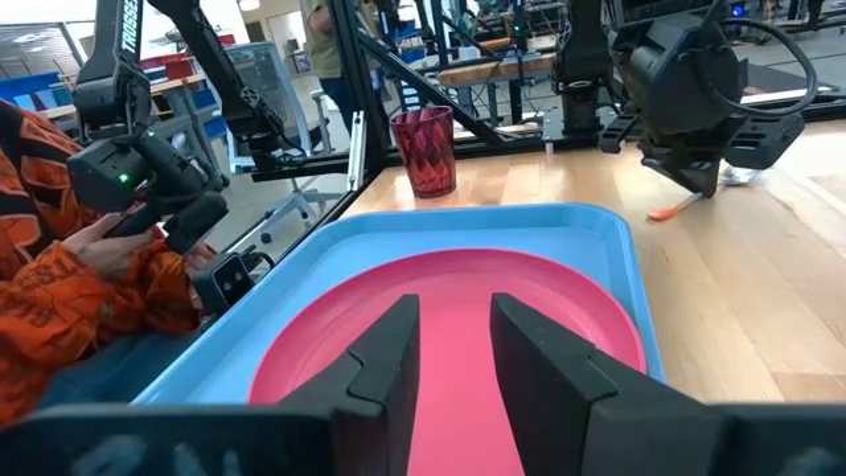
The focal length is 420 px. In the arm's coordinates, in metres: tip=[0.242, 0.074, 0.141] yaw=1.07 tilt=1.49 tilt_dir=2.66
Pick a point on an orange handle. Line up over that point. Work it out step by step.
Orange handle: at (673, 210)
Spot straight below the gripper: below the picture
Gap right in the picture ≈ 0.230 m
Gap up in the picture ≈ 0.324 m
Picture right, in the arm's axes = (cos(yaw), sin(yaw)) = (cos(1.07), sin(1.07)) = (0.480, 0.877)
Picture up, in the arm's axes = (-sin(yaw), cos(yaw)) = (-0.877, 0.480)
Move = gap right × picture right + gap up × picture up = 0.230 × (0.480, 0.877) + 0.324 × (-0.877, 0.480) = (-0.174, 0.357) m
Target = tip + move = (0.242, 0.074) + (-0.174, 0.357) = (0.068, 0.431) m
Distance to move = √((-0.174)² + 0.357²) = 0.397 m
Lined up before the move (within 0.02 m)? 0.397 ≥ 0.02, so no
